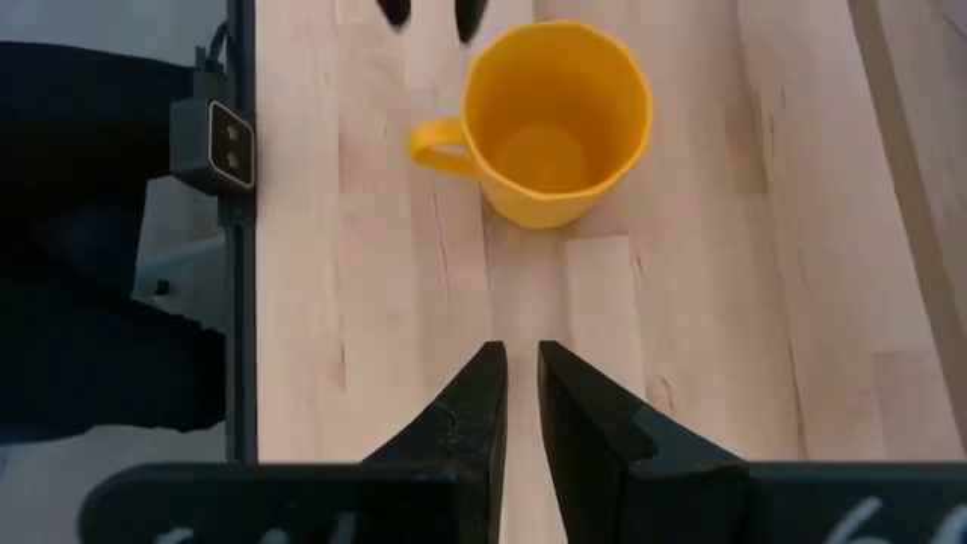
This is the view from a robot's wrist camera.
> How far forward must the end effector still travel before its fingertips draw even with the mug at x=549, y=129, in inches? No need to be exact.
9 inches
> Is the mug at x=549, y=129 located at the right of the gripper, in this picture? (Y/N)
Y
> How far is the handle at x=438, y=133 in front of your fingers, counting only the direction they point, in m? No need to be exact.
0.16 meters
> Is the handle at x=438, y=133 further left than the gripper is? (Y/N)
Y
